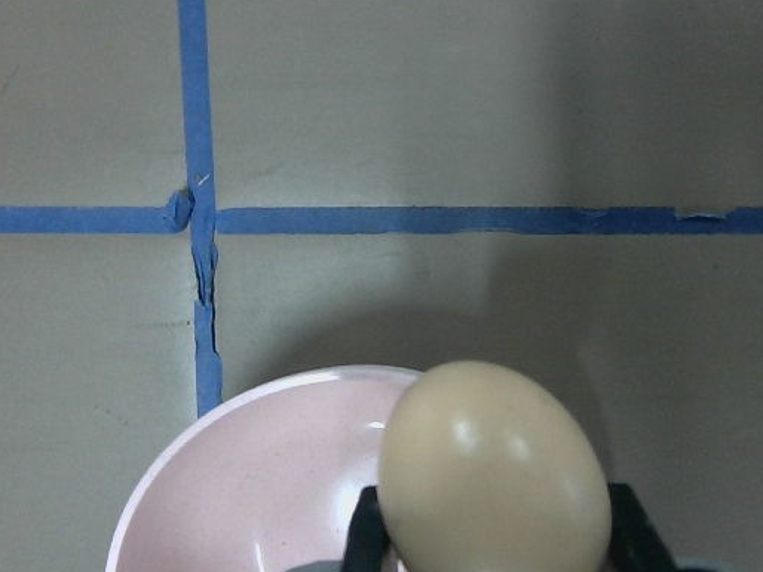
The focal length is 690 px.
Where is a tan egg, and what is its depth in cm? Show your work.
Location: (498, 507)
Edges: (380, 497), (607, 497)
Span in the image = 607 − 380 = 227 px
True span ≈ 4.6 cm
Depth = focal length × true span ÷ span in the image = 690 × 4.6 ÷ 227 = 14.0 cm
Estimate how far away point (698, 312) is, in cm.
26.1
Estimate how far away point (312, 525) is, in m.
0.264
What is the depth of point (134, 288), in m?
0.260
